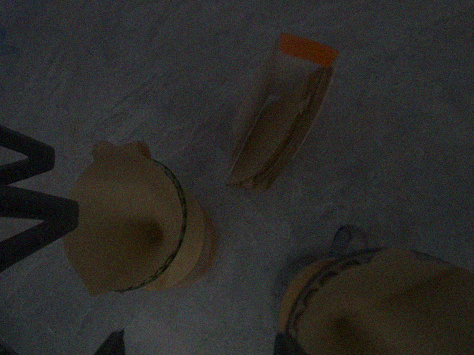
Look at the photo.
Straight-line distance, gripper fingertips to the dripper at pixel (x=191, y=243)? 14.2 cm
